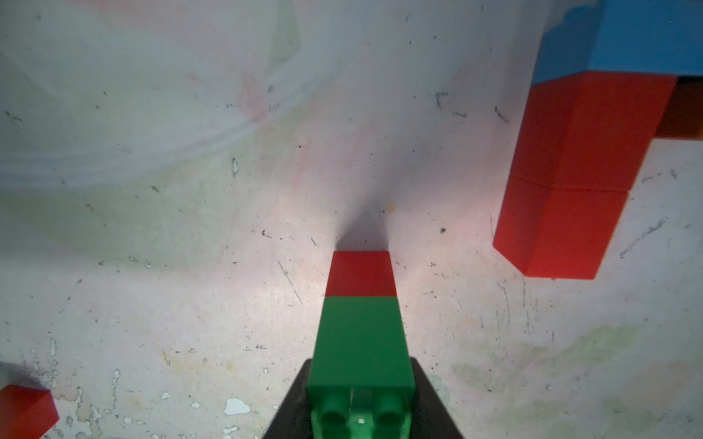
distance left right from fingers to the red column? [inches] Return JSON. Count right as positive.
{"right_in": 3.5}

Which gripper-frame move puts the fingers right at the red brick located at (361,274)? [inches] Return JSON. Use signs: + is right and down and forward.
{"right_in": 0.1, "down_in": -0.5, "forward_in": 1.4}

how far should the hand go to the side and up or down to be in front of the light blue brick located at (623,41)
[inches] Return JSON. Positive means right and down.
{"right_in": 3.7, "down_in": -4.1}

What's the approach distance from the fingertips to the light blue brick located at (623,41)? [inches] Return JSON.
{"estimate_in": 1.7}

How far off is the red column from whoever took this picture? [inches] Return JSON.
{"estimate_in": 4.0}

